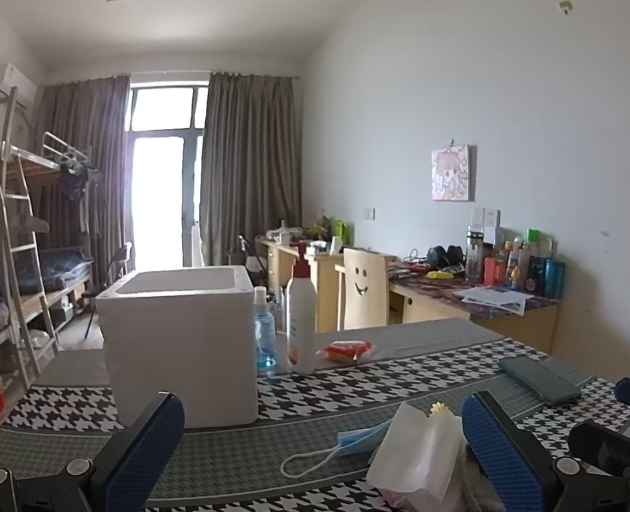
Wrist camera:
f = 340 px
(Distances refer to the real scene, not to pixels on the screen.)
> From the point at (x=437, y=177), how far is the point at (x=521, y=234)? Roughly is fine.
approx. 65 cm
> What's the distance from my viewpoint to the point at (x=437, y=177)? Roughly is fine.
approx. 180 cm
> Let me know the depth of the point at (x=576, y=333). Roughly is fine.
approx. 100 cm
